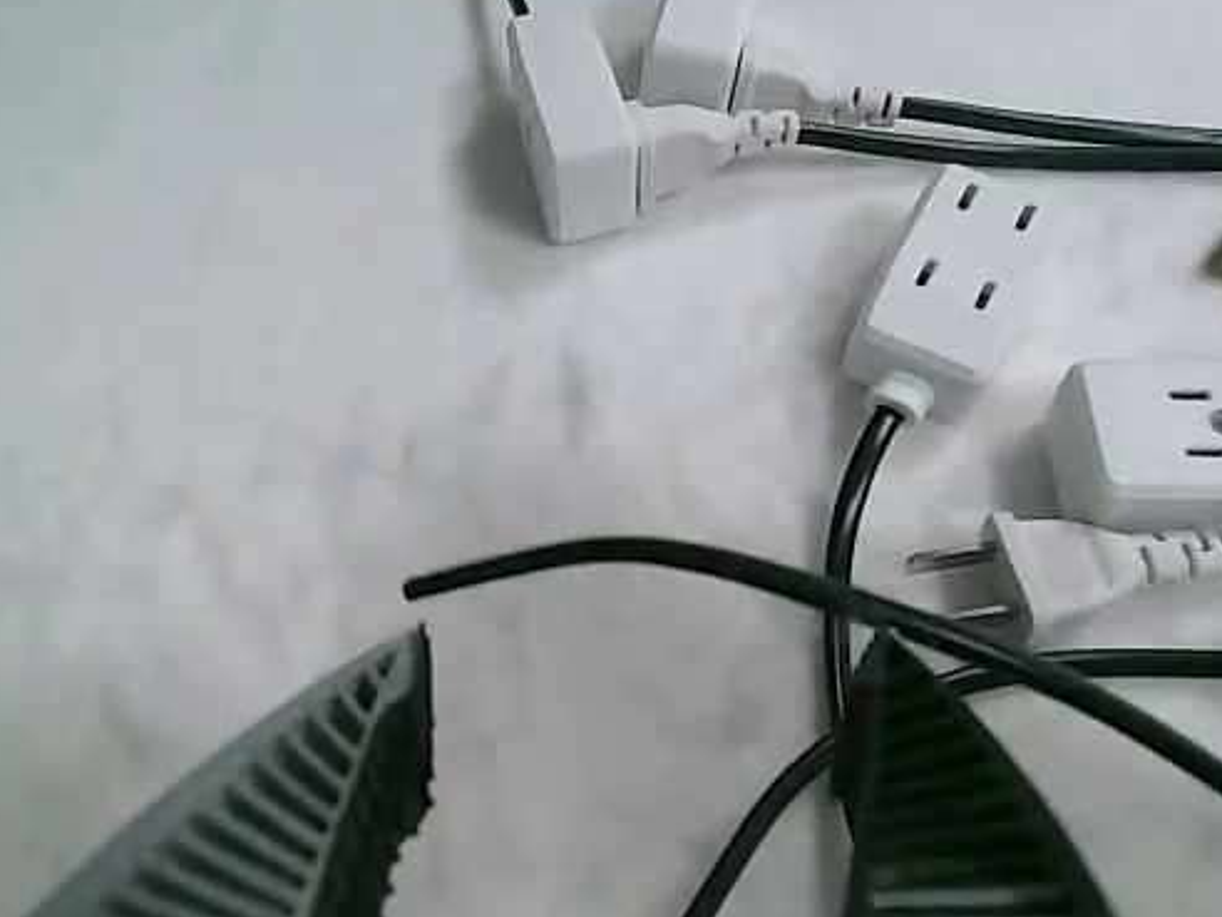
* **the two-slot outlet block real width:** 2.8 cm
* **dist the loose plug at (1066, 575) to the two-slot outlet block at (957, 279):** 6.1 cm
